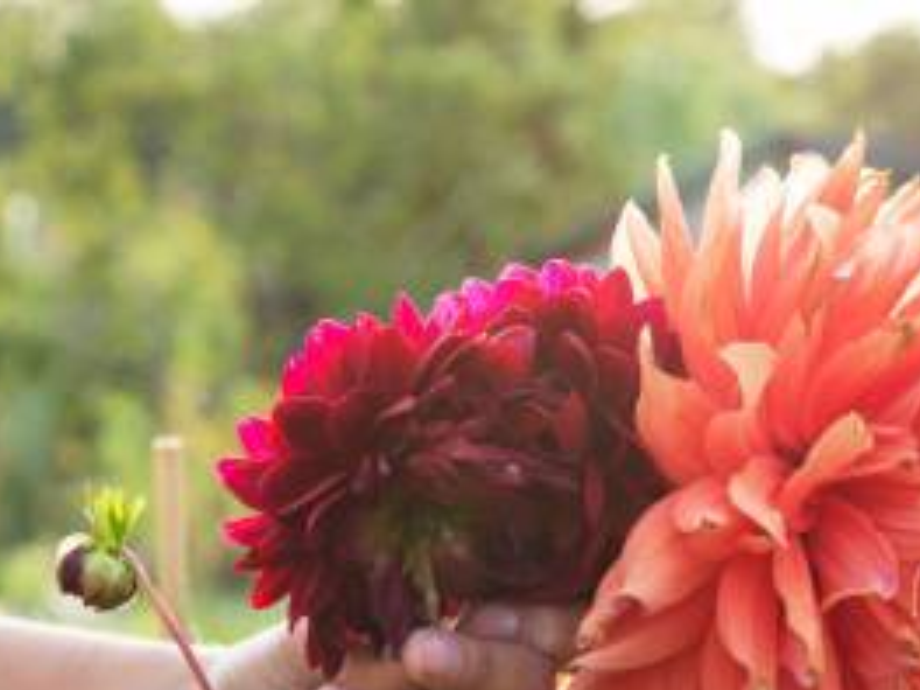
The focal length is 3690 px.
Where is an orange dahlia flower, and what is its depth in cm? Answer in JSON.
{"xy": [806, 492], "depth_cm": 122.7}
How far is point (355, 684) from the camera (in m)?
1.310
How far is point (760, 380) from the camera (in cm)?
122.3
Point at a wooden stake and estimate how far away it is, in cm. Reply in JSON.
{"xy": [169, 520], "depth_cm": 184.9}
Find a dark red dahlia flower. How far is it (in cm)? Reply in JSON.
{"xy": [446, 457], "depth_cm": 123.3}
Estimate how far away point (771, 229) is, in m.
1.252
